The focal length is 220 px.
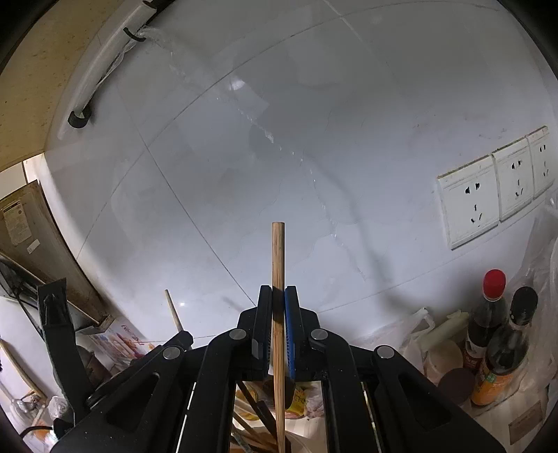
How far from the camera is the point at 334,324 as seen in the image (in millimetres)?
274

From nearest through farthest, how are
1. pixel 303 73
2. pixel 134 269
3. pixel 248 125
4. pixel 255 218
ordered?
1. pixel 303 73
2. pixel 248 125
3. pixel 255 218
4. pixel 134 269

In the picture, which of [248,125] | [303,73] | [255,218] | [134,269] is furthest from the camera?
[134,269]

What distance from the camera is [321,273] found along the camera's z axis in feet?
0.78

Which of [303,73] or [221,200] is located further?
[221,200]

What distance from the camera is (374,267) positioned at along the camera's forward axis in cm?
22.4

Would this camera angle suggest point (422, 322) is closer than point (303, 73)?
No

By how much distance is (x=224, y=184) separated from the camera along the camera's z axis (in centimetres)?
20.4

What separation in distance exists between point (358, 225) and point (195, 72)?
0.22 metres

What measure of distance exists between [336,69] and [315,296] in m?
0.24

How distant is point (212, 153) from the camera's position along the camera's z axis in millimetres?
189

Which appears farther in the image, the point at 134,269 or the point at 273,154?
the point at 134,269

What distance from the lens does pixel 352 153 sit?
0.574 ft

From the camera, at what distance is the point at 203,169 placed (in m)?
0.20

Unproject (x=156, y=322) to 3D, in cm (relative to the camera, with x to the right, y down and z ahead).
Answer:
(-25.7, 17.2, 35.8)

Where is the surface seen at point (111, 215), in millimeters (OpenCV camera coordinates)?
(-265, -35, 254)

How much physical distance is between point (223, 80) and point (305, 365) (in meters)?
0.21

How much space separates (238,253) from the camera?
0.24 metres

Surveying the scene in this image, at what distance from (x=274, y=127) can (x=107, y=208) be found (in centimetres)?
28.0

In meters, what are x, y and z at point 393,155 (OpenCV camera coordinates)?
(0.101, -0.075, 0.167)

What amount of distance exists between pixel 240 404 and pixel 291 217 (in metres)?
0.38

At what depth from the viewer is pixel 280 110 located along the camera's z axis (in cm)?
16.3

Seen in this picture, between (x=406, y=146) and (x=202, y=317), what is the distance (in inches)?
13.64
